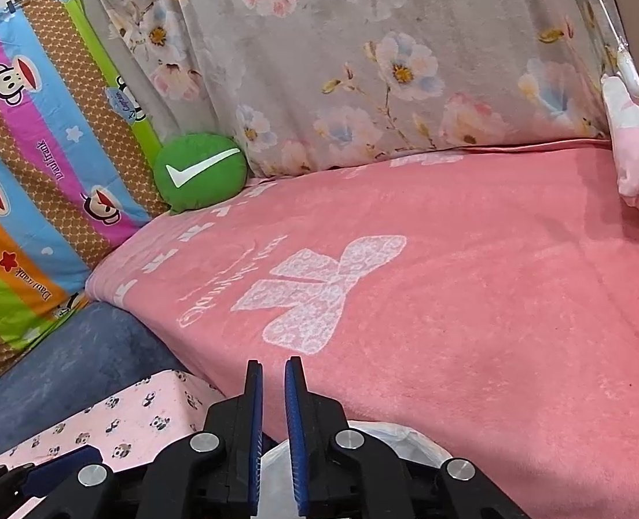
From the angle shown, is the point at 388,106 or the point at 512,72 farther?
the point at 388,106

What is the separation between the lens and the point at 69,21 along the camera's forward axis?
85.2 cm

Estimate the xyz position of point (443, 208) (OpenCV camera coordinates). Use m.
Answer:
(0.222, -0.092, 0.613)

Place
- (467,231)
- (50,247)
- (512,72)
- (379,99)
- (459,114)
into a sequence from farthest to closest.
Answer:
(50,247)
(379,99)
(459,114)
(512,72)
(467,231)

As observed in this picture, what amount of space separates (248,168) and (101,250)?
0.61m

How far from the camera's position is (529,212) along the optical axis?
1.634 feet

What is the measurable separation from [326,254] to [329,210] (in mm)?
193

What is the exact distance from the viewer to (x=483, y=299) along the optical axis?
0.40m

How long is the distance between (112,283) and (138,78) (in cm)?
77.0

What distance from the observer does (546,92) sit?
1.920 feet

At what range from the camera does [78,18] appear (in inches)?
34.52

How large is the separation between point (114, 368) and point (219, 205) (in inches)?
25.71

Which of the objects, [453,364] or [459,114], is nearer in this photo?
[453,364]

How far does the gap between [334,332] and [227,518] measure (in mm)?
389

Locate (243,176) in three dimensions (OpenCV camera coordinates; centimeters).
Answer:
(-27.1, -30.4, 126.6)

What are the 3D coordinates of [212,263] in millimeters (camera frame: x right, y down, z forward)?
(-238, 8, 780)

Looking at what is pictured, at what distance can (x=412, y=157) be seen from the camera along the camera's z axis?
90.6cm

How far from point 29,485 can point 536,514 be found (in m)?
0.40

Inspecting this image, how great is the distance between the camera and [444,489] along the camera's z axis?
0.06 m

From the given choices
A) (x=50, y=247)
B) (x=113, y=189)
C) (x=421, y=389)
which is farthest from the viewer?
(x=113, y=189)

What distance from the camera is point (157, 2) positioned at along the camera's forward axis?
2.833 ft

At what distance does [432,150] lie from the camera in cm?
87.0

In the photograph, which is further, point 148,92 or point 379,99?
point 148,92
